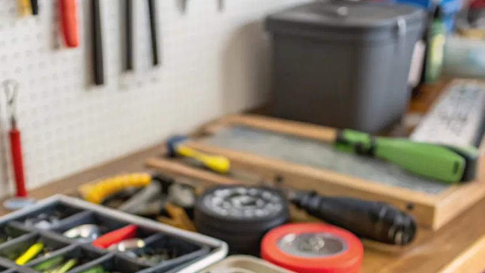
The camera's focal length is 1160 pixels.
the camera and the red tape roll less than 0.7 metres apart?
No.

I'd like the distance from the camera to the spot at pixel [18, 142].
Its depth is about 1.35 metres.

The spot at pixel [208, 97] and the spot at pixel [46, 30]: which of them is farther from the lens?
The spot at pixel [208, 97] is deeper.

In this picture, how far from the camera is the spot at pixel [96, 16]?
Maybe 1.39 metres.

